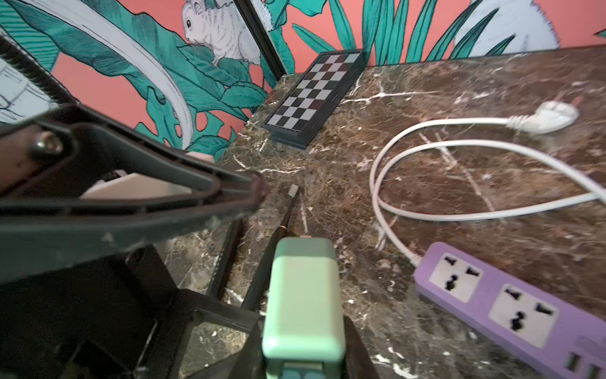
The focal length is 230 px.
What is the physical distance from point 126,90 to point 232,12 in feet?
1.077

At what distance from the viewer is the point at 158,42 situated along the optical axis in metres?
0.502

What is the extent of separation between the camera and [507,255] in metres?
0.232

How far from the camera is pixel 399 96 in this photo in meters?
0.430

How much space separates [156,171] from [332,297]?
0.247ft

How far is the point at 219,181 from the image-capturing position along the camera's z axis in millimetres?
77

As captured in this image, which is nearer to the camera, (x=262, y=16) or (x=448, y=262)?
(x=448, y=262)

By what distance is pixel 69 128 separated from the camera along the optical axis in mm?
76

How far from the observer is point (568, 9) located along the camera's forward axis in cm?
33.3

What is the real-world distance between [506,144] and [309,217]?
267 mm

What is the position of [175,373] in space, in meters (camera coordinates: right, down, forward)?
(-0.069, 0.093, 0.119)

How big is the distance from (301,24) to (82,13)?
1.424 feet

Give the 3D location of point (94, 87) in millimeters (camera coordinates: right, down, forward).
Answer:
(-406, -185, 442)

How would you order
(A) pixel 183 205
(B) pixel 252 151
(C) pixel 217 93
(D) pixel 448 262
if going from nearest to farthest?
(A) pixel 183 205
(D) pixel 448 262
(B) pixel 252 151
(C) pixel 217 93

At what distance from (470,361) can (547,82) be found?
1.157 feet

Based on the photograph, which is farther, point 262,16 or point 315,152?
point 262,16

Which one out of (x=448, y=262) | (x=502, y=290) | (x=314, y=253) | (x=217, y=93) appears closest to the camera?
(x=314, y=253)

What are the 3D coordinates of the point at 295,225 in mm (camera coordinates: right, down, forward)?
(-13, 57, 372)

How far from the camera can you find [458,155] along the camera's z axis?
315mm

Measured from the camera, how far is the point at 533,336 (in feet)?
0.568

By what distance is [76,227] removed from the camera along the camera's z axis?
0.174 feet

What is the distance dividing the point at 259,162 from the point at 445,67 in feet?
1.302

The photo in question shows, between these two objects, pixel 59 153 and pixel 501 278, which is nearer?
pixel 59 153
